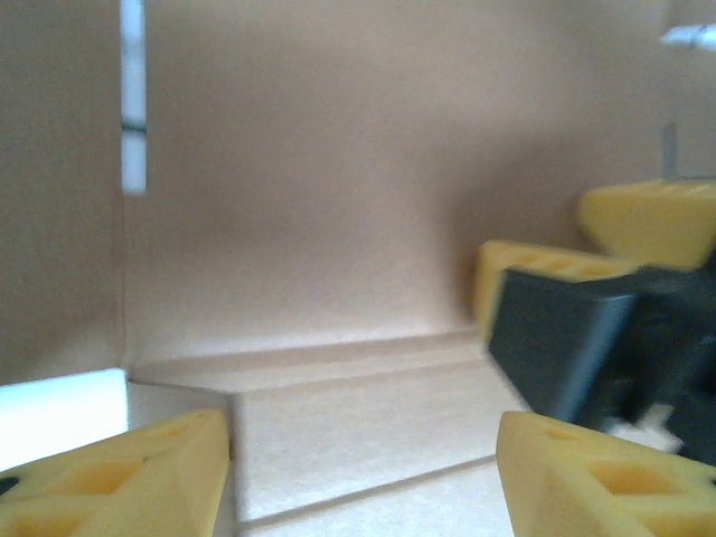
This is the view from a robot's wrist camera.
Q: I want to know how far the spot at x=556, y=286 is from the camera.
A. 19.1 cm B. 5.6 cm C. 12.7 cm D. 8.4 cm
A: C. 12.7 cm
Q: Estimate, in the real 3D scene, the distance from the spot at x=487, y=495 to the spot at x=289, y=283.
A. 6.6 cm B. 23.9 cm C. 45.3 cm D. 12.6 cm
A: D. 12.6 cm
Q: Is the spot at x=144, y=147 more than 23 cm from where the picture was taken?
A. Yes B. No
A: B. No
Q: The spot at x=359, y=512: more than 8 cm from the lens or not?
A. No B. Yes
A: B. Yes
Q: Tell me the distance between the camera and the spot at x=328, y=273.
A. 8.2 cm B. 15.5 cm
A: B. 15.5 cm
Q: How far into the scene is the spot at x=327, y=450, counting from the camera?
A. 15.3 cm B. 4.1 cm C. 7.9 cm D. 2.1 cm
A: A. 15.3 cm
